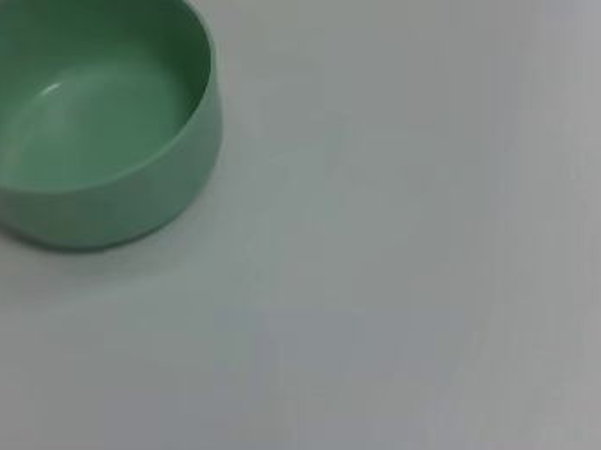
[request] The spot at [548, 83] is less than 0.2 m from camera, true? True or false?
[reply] False
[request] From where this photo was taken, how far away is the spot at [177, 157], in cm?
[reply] That's 37.0 cm.
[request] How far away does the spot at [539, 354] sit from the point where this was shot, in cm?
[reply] About 36.2 cm.
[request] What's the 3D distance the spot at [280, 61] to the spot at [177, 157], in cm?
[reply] Somewhere around 10.1 cm.
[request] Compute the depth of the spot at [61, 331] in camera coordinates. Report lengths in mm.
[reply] 385 mm or so.
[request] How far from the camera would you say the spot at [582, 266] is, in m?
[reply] It's 0.380 m away.
